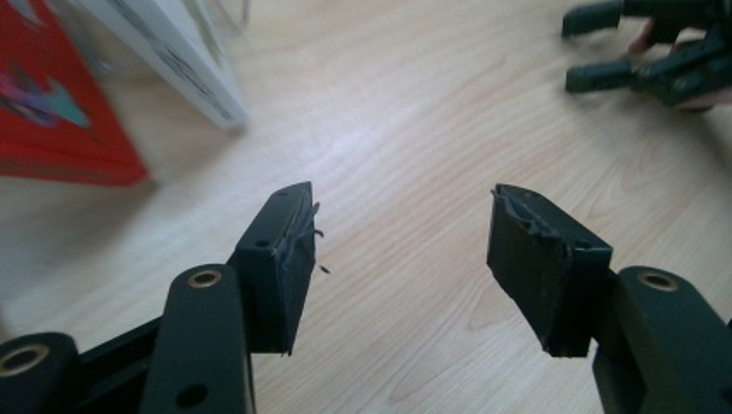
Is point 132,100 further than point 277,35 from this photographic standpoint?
No

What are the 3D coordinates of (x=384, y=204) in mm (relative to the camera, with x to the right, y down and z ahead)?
(10, -2, 216)

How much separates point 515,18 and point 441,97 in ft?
0.374

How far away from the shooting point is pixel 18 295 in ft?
0.501

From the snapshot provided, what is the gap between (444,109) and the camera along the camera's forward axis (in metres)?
0.249

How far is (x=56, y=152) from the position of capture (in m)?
0.120

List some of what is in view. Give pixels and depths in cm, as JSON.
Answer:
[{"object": "red picture book", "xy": [52, 112], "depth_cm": 13.0}]

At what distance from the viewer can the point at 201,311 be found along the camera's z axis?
6.3 cm

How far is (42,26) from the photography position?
0.530 feet

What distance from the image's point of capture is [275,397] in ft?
0.564

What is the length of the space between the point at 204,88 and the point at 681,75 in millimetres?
307

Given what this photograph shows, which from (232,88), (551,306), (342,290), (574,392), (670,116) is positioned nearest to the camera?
(551,306)

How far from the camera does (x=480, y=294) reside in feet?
0.721

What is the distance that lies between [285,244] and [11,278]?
0.151 meters

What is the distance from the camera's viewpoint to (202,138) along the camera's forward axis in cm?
19.3

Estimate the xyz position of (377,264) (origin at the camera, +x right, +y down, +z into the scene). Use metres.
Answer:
(0.006, 0.031, 0.205)

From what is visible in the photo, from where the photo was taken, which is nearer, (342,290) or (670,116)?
(342,290)

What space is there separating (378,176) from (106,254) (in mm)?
140
